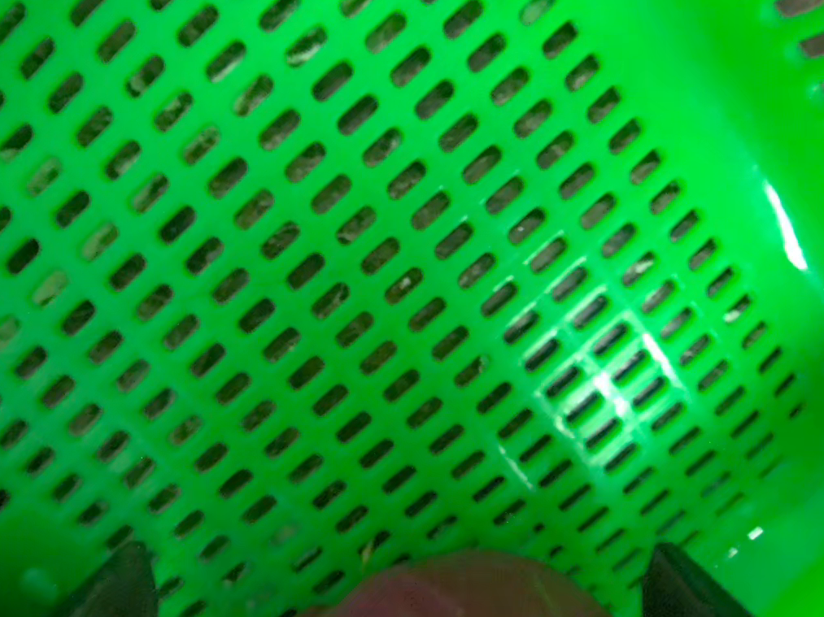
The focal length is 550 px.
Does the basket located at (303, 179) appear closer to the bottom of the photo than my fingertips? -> no
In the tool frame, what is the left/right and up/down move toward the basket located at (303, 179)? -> left by 0.6in, then up by 2.1in
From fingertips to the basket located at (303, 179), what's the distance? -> 2.7in
